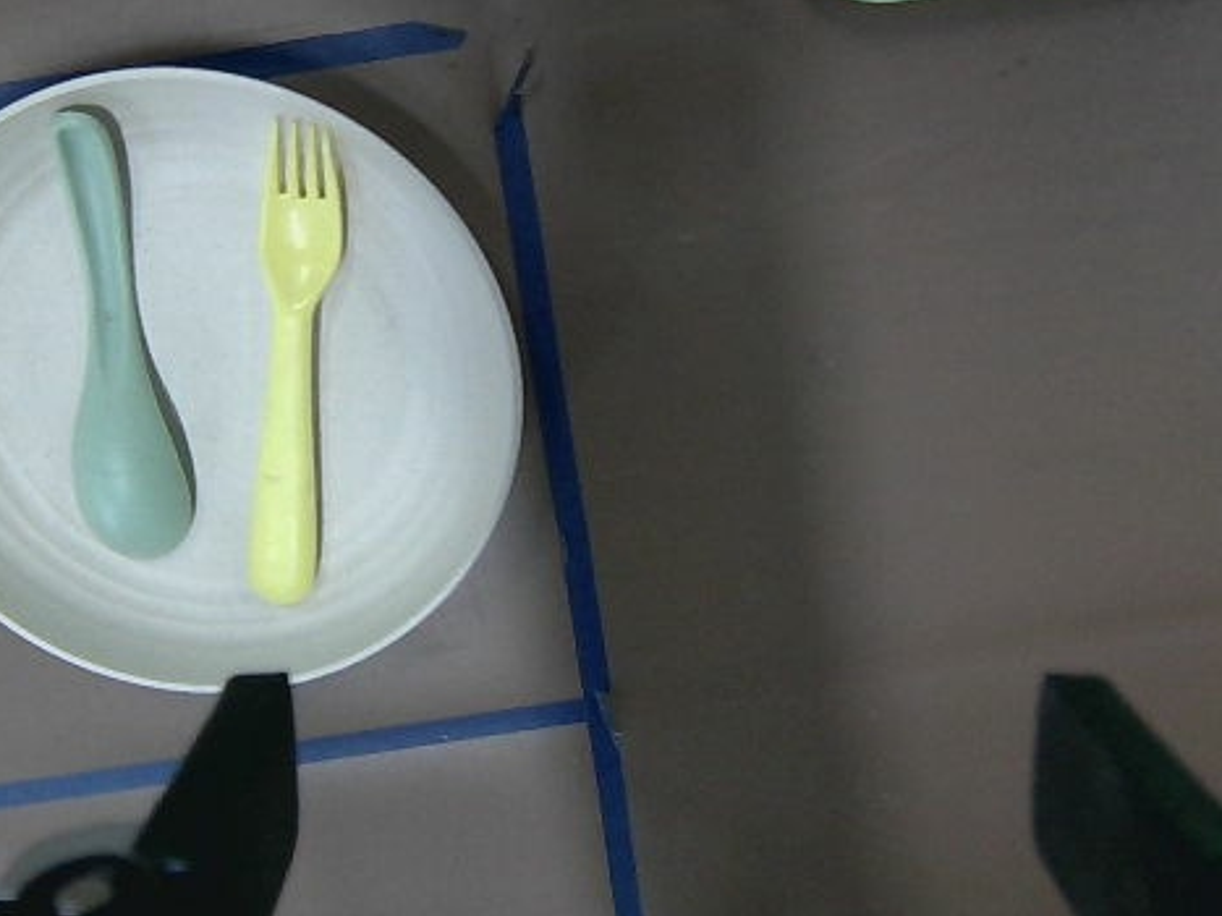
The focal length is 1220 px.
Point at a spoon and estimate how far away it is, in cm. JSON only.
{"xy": [132, 482], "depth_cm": 39.7}
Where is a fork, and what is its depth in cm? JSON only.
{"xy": [302, 239], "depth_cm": 37.6}
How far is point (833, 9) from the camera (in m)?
0.377
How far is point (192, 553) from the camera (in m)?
0.420
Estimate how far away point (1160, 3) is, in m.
0.380
